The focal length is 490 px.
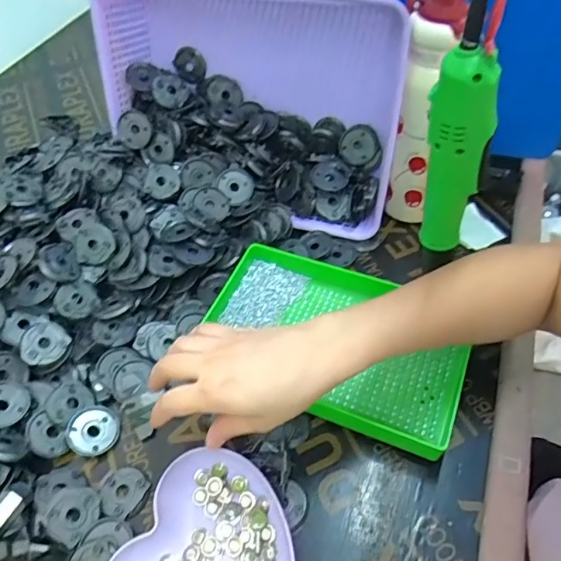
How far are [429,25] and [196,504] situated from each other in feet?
1.450

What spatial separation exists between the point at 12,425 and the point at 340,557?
0.985 ft

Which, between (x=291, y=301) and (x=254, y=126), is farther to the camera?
(x=254, y=126)

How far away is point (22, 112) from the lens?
782mm

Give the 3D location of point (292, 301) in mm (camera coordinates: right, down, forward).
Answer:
(13, 21, 517)

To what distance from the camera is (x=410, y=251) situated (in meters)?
0.554

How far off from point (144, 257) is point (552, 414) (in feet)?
3.281

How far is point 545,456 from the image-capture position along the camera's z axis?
568mm

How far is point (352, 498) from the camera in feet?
1.335

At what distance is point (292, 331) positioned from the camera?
35.9 cm

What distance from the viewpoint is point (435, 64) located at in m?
0.435

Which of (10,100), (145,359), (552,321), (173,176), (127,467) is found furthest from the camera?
(10,100)

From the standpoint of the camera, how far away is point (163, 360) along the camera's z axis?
37.3 centimetres

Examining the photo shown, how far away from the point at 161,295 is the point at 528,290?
35.1 centimetres

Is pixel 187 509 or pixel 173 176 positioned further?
pixel 173 176

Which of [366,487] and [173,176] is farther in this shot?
[173,176]

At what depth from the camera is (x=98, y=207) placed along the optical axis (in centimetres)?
53.4

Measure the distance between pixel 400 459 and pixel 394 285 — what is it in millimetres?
164

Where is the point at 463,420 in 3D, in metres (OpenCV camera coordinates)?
(0.163, 0.124, 0.437)

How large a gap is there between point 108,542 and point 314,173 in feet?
1.340

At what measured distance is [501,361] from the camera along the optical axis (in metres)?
0.463

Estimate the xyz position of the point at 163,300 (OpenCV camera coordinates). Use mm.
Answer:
(-124, 21, 528)

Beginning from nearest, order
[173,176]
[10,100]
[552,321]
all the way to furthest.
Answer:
[552,321], [173,176], [10,100]
